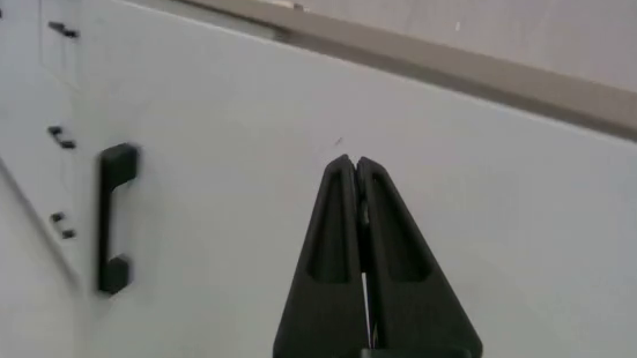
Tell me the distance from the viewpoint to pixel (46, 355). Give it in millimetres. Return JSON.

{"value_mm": 800}

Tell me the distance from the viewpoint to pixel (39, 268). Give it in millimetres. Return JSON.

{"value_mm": 1027}

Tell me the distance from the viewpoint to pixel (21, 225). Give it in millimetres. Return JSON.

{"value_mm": 1176}

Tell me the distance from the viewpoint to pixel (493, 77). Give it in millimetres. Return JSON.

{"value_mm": 212}

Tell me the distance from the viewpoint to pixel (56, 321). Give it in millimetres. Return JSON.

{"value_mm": 880}

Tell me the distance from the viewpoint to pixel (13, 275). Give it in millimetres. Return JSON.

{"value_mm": 992}

